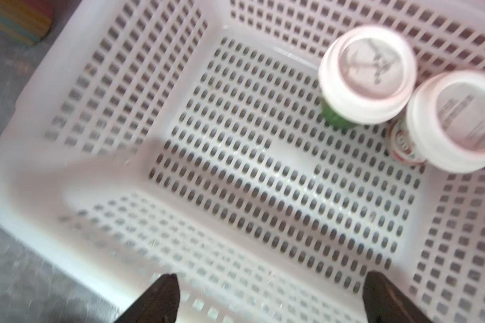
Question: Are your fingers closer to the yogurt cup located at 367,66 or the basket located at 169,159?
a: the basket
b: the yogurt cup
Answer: b

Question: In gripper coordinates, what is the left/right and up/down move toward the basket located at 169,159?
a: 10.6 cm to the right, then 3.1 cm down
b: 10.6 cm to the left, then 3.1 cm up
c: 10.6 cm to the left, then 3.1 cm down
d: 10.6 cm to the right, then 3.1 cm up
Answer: c

